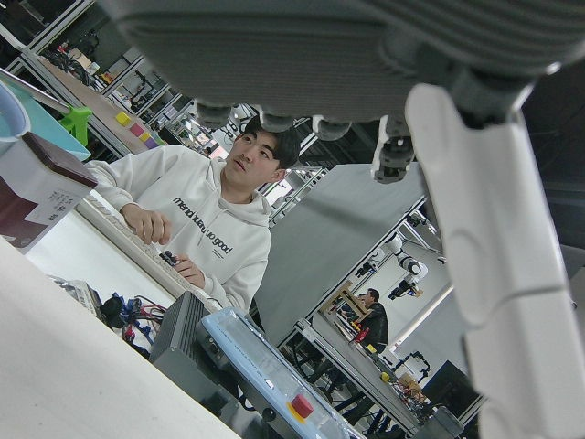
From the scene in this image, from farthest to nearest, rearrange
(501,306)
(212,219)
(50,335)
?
(212,219) → (50,335) → (501,306)

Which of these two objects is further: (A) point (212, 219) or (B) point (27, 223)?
(A) point (212, 219)

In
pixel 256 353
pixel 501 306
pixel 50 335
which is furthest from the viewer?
pixel 256 353

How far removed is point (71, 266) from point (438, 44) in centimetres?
64.4

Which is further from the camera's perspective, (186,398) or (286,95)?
(186,398)

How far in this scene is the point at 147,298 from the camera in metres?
0.695

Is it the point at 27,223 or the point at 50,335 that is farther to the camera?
the point at 27,223

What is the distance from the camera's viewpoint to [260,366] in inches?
22.91

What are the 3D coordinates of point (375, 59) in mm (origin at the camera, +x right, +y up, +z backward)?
(16, 31, -84)

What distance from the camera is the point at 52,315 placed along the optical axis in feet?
1.063

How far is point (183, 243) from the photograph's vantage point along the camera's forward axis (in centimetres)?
122.9

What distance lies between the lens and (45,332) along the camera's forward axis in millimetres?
300

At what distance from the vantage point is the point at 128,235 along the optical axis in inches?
33.38

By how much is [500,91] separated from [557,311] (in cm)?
3.9

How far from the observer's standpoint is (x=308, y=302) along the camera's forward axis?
2.320 m

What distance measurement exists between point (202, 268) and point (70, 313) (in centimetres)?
91.8

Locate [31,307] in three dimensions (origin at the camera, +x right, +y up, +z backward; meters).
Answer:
(-0.194, -0.066, -0.311)

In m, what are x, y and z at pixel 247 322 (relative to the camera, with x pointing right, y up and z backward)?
(-0.082, -0.184, -0.743)

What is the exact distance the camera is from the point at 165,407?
0.348 meters

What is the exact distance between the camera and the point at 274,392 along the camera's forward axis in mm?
536

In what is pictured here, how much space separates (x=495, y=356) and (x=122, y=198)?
1.060 m

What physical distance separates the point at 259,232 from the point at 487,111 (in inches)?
50.83
